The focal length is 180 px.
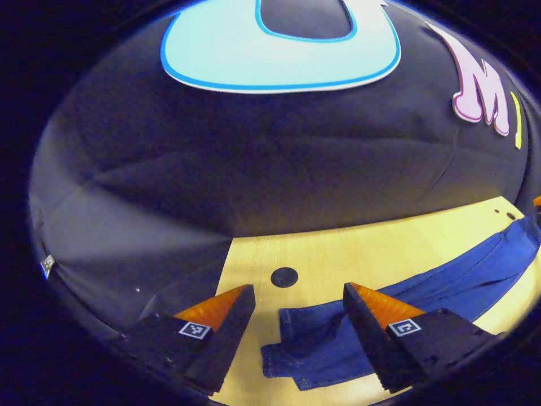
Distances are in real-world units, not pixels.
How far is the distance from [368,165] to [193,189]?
0.940 feet

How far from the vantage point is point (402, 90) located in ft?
0.452

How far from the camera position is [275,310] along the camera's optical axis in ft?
0.922

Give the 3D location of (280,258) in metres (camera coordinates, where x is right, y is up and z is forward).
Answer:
(0.020, -0.141, 0.388)

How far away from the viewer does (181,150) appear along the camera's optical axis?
225mm

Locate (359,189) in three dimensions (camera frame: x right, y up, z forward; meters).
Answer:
(0.157, 0.028, 0.291)

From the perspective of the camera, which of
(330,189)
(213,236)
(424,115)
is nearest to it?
(424,115)

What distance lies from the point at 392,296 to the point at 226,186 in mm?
373

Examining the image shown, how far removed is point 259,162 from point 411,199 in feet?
1.103

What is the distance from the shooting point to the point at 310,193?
300 millimetres

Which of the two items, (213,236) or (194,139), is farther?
(213,236)

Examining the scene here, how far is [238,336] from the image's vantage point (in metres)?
0.096

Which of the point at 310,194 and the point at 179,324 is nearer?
the point at 179,324

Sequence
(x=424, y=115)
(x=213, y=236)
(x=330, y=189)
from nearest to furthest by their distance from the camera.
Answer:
(x=424, y=115) → (x=330, y=189) → (x=213, y=236)

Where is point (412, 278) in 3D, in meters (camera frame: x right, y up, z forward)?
(0.276, -0.175, 0.247)

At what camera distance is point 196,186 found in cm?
28.2

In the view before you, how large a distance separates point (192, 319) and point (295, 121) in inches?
9.26

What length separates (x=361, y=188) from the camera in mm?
286

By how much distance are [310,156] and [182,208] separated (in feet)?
0.851

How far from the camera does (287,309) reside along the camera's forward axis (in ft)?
0.901

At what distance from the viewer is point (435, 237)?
12.08 inches

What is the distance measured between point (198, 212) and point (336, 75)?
0.338m

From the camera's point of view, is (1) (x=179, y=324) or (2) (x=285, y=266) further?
(2) (x=285, y=266)
